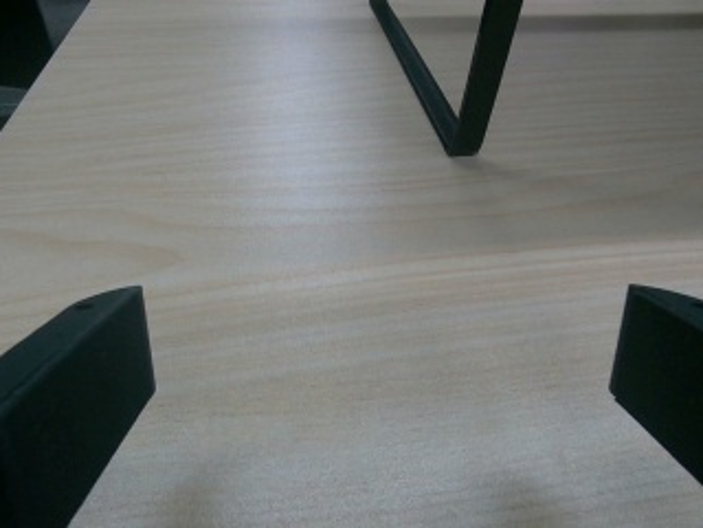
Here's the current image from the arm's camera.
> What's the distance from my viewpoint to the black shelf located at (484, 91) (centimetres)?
Close to 20.1 cm.
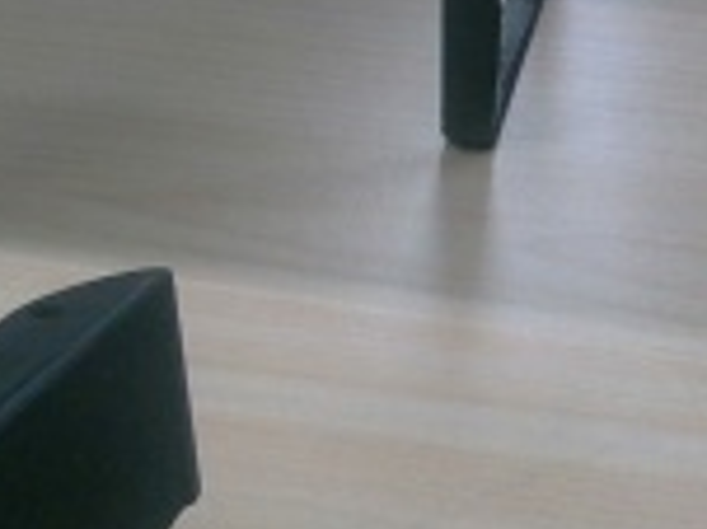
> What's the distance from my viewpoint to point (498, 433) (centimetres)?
Close to 16.1 cm.
